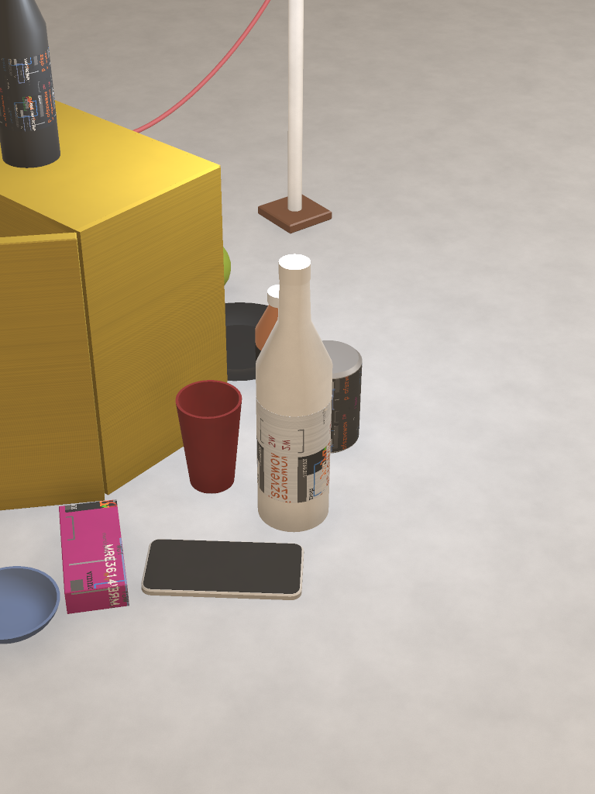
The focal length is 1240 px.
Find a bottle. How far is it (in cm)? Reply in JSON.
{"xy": [294, 410], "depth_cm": 121.1}
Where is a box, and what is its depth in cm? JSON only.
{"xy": [92, 557], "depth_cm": 122.7}
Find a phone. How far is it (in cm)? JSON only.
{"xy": [223, 569], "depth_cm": 124.4}
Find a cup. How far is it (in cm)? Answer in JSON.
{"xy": [210, 433], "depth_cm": 129.5}
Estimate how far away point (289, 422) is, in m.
1.220
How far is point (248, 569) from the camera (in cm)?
124.4
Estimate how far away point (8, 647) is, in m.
1.168
